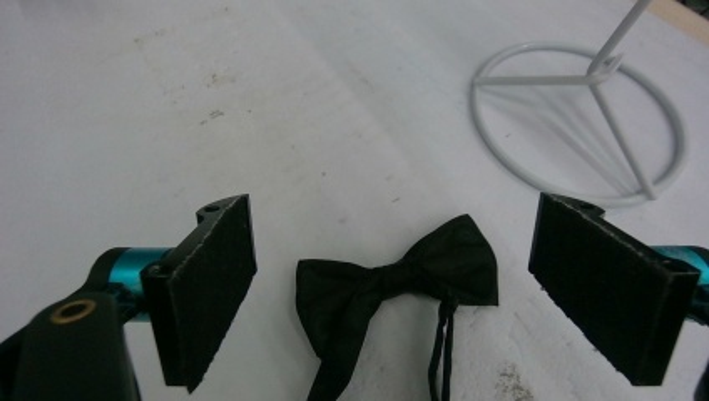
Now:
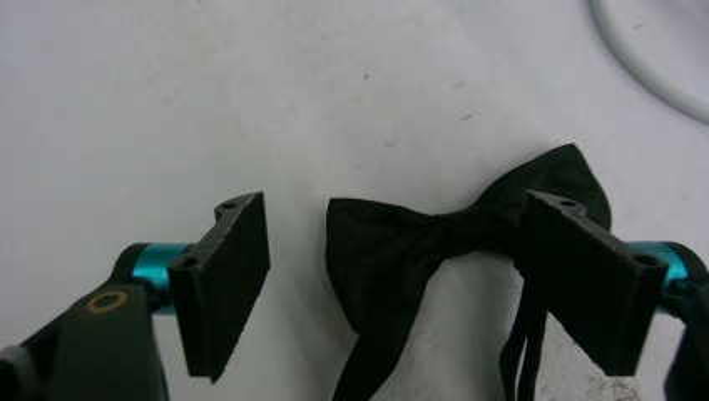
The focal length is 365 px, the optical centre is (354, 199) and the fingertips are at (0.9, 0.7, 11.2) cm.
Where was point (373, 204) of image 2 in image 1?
[330, 262]
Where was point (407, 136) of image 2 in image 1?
[354, 214]
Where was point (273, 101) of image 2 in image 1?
[256, 192]
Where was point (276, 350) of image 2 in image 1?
[258, 380]
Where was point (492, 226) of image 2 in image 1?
[414, 273]
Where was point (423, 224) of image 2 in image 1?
[365, 275]
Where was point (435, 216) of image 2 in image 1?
[374, 268]
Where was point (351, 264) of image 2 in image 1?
[314, 305]
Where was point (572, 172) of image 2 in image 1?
[467, 234]
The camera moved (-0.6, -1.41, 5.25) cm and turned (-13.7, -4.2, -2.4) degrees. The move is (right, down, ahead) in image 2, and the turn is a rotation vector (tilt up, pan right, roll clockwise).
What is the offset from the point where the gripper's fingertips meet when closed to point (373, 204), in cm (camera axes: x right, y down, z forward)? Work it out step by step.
Same point in image 1: (330, 262)
Lens distortion: small
With the camera's turn undone = (330, 262) rotated by (13.7, 4.2, 2.4) degrees = (356, 174)
Shift in y = 174 − 204 = -30 px
Pixels from centre = 174 − 199 = -25 px
Depth = (focal length × move down − pixels from centre × move ahead) ÷ shift = (365 × (-1.41) − (-25) × 5.25) ÷ (-30) = (-514.65 − (-131.25)) ÷ (-30) = -383.4 ÷ (-30) = 12.8 cm
Right of the camera = (x − centre x) × depth ÷ focal length = (373 − 354) × 12.8 ÷ 365 = 0.7 cm
Down from the camera = (y − centre y) × depth ÷ focal length = (204 − 199) × 12.8 ÷ 365 = 0.2 cm
Offset = (right, down, depth) − fingertips = (0.7, 0.2, 12.8) − (0.9, 0.7, 11.2) = (-0.2, -0.5, 1.6) cm
Between the fingers? no
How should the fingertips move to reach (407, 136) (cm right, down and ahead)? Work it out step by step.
Same point in image 1: (354, 214)
Lens distortion: small
With the camera's turn undone = (354, 214) rotated by (13.7, 4.2, 2.4) degrees = (382, 126)
Shift in x = 382 − 407 = -25 px
Pixels from centre = 382 − 354 = 28 px
Depth = (focal length × move right − pixels from centre × move ahead) ÷ shift = (365 × (-0.6) − 28 × 5.25) ÷ (-25) = (-219 − 147) ÷ (-25) = -366 ÷ (-25) = 14.6 cm
Right of the camera = (x − centre x) × depth ÷ focal length = (407 − 354) × 14.6 ÷ 365 = 2.1 cm
Down from the camera = (y − centre y) × depth ÷ focal length = (136 − 199) × 14.6 ÷ 365 = -2.5 cm
Offset = (right, down, depth) − fingertips = (2.1, -2.5, 14.6) − (0.9, 0.7, 11.2) = (1.2, -3.2, 3.4) cm
Between the fingers? no
